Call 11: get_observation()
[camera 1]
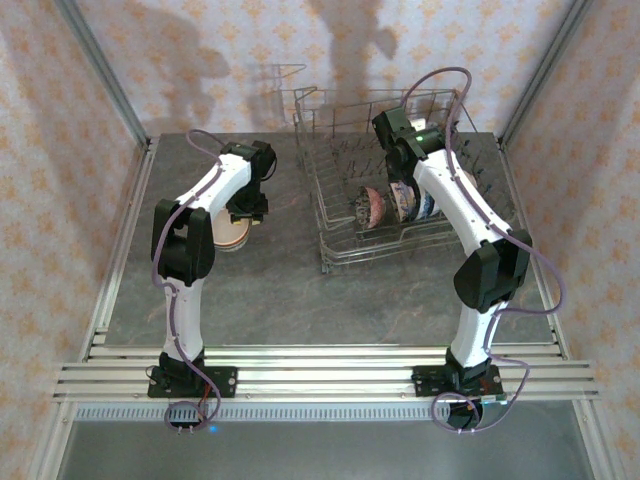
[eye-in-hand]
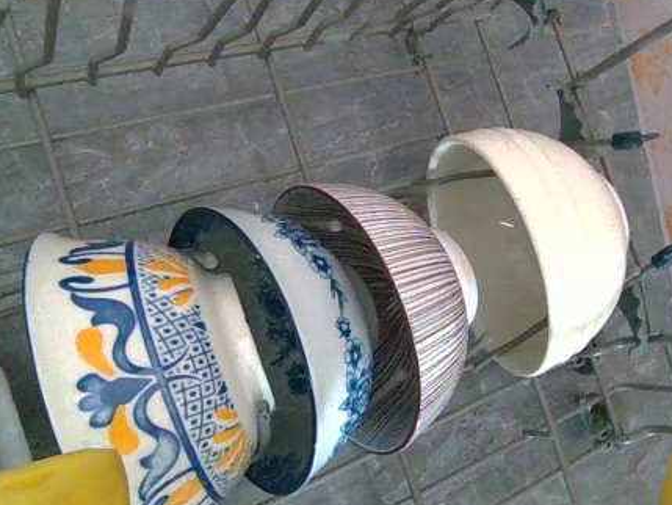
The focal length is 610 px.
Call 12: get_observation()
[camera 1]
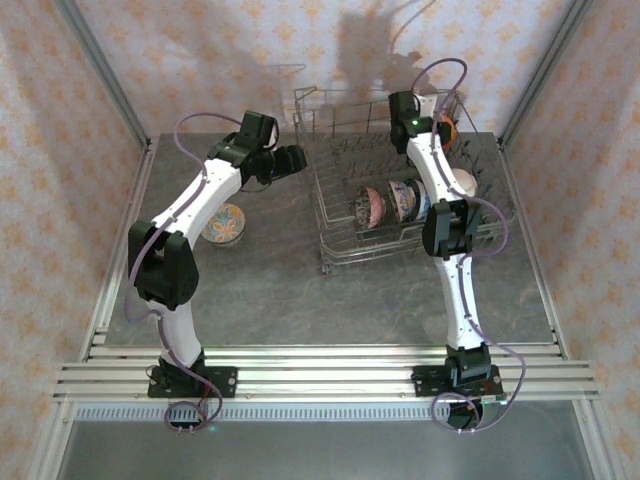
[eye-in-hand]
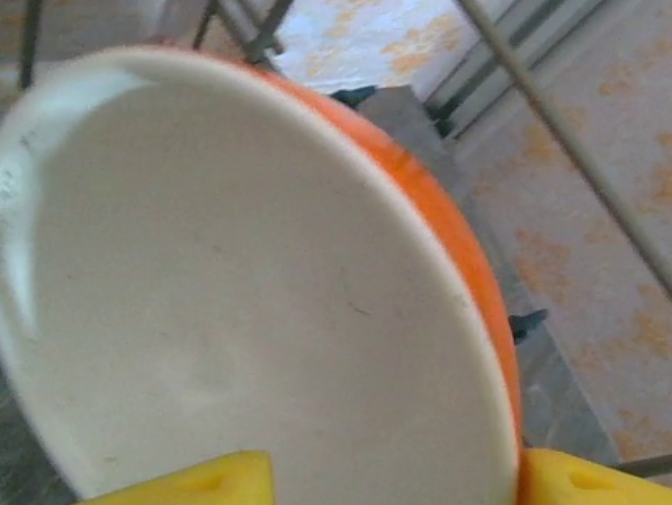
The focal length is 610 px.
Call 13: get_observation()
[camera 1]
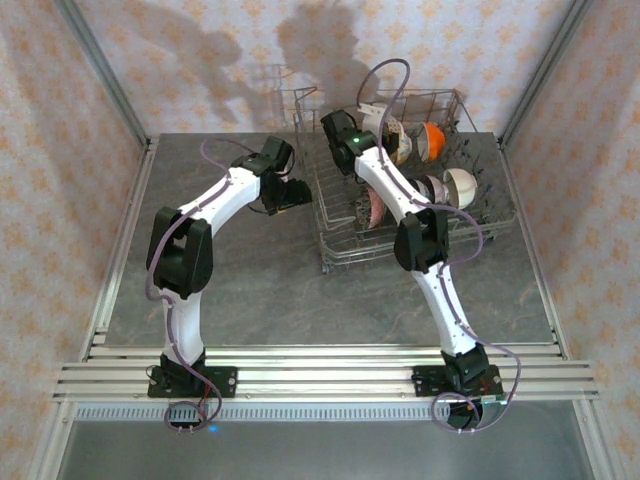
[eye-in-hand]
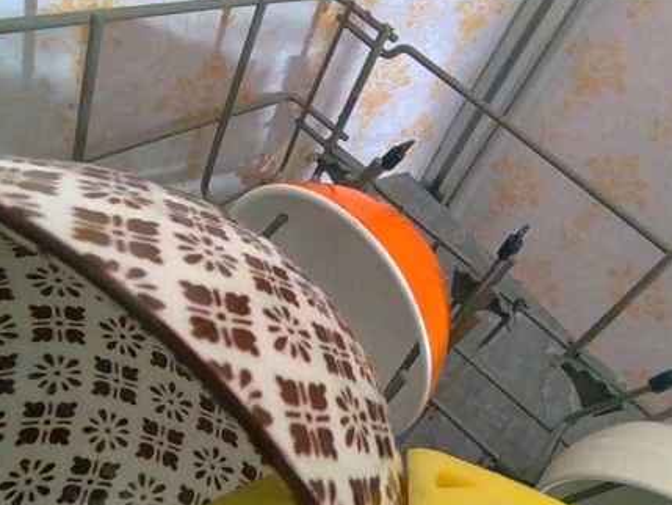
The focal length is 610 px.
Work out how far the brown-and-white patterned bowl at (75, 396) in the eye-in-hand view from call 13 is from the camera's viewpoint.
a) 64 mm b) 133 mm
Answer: b
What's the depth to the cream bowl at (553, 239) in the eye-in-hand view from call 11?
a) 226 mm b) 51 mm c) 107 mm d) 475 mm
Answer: a
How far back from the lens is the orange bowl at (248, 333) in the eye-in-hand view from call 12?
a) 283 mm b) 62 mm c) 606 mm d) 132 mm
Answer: d
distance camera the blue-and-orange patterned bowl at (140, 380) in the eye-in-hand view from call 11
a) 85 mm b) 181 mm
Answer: b
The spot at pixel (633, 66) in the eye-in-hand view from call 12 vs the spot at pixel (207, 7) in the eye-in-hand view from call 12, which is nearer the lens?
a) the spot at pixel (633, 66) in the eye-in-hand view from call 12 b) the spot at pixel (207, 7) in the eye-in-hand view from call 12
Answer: b
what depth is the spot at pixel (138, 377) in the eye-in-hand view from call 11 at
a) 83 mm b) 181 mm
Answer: b
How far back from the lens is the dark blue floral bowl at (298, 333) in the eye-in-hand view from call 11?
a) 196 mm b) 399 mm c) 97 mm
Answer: a
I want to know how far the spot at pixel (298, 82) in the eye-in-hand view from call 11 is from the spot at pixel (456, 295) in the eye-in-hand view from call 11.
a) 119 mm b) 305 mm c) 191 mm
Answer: c
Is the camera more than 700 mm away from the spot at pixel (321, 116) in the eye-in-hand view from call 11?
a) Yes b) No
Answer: b
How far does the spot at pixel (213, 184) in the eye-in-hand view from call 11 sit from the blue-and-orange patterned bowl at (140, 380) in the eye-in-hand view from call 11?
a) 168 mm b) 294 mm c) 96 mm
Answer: a
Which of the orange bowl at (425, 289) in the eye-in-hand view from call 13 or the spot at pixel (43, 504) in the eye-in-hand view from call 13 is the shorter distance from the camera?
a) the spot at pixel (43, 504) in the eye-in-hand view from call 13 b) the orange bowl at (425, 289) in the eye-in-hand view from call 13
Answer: a
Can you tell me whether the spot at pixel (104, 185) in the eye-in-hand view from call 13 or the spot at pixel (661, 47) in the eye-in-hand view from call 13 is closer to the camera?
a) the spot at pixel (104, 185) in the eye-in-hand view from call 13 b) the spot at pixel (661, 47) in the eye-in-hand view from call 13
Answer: a
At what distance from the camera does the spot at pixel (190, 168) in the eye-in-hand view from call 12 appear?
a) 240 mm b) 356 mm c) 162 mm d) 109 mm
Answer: d
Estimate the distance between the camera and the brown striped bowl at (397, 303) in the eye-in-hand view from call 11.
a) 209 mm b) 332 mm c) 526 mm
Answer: a
